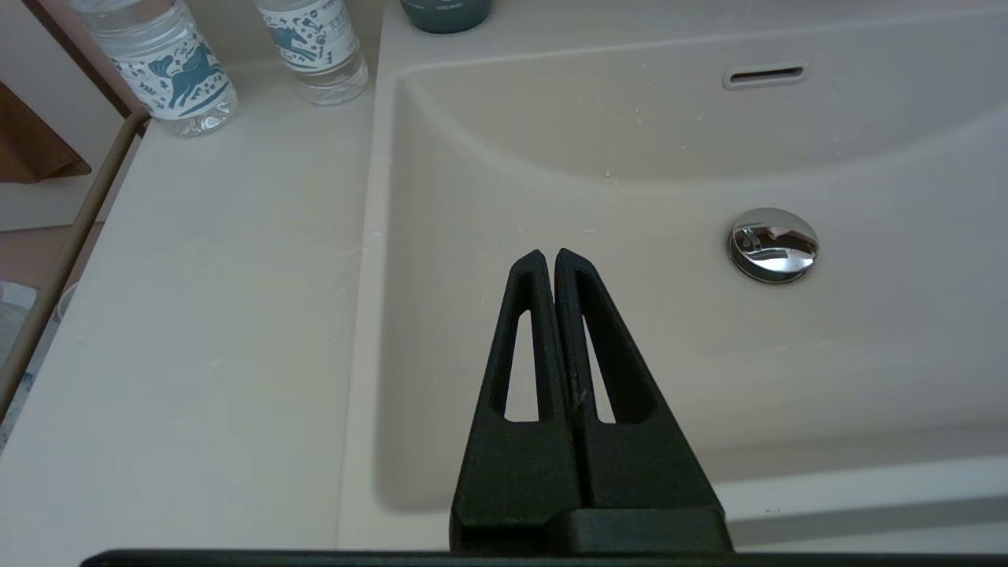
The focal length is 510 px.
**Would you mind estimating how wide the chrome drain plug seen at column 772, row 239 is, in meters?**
Around 0.067 m across.

